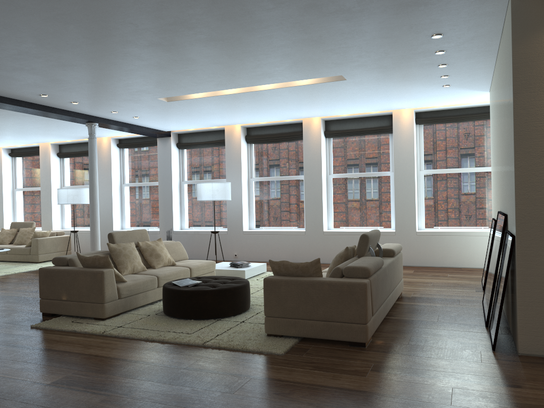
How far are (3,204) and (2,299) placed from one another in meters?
7.60

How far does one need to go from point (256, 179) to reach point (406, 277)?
4.22 meters

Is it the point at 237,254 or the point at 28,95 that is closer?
the point at 28,95

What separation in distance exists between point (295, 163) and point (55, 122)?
4985 mm

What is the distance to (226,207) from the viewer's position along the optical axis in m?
11.0

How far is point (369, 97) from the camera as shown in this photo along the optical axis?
7784 mm

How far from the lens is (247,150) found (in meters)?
10.7

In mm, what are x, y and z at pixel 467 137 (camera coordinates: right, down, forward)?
(3725, -1272, 8988)

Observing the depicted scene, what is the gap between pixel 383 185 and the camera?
31.4 feet

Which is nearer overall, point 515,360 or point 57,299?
point 515,360

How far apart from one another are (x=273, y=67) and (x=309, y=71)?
534mm

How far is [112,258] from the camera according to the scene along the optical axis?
20.6 ft

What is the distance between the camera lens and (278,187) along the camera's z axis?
1045 centimetres

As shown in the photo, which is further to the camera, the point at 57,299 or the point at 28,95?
the point at 28,95

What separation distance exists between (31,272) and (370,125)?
7454 mm

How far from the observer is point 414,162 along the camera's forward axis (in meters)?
9.01

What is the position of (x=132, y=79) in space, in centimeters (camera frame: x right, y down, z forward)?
(-187, -167, 630)

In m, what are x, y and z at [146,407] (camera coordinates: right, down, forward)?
(-0.82, 1.33, 3.08)

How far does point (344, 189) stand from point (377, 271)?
5199 millimetres

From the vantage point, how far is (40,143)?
1244 centimetres

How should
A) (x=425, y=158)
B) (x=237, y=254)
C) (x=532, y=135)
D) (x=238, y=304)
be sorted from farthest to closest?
1. (x=237, y=254)
2. (x=425, y=158)
3. (x=238, y=304)
4. (x=532, y=135)

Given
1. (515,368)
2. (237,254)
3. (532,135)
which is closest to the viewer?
(515,368)

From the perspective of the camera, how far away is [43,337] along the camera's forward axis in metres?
4.78
